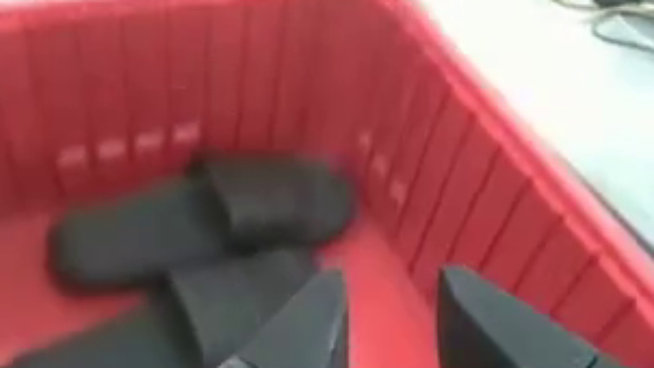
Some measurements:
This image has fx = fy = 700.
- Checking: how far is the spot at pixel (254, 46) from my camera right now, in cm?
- I'd say 56.8 centimeters.
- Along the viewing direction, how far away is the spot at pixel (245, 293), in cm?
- About 50.8 centimeters.
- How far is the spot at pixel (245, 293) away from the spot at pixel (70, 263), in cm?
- It's about 14.5 centimeters.
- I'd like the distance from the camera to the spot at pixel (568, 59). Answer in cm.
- That's 276.0 centimeters.
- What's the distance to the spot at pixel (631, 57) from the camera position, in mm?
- Depth: 2870 millimeters.
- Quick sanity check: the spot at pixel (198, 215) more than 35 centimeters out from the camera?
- yep
